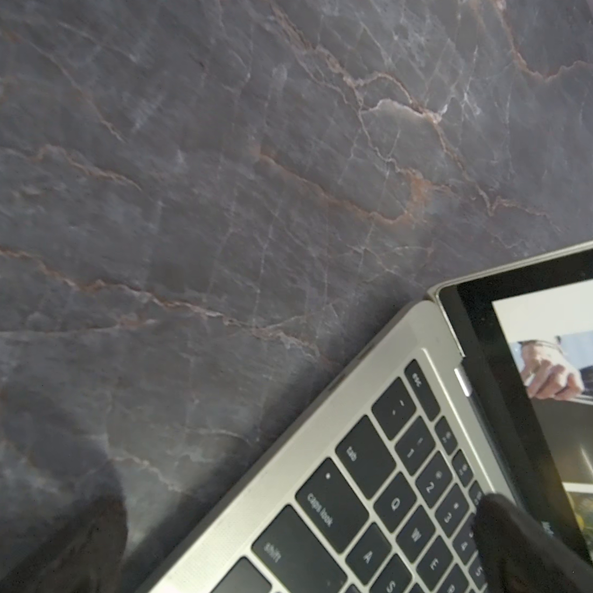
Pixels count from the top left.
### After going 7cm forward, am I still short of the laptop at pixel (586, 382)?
no

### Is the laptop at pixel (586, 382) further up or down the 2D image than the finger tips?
up

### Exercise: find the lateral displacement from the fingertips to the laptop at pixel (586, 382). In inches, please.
right by 4.1in

